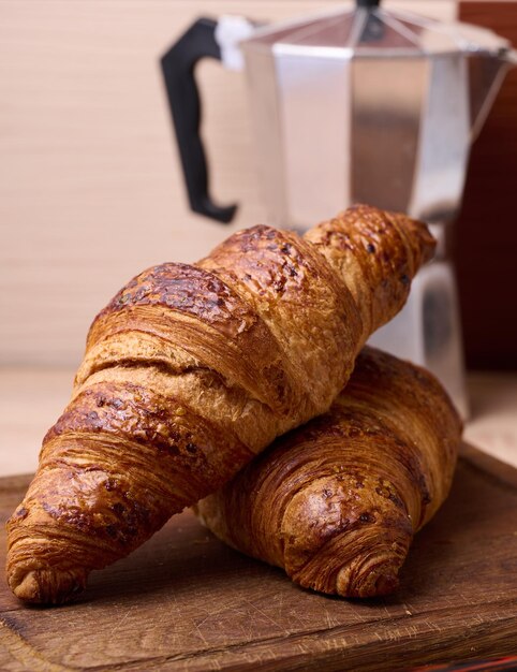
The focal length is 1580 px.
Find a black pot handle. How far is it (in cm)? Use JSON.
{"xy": [191, 113], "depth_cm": 78.0}
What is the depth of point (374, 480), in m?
0.537
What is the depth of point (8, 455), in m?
0.731
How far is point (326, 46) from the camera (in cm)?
69.3
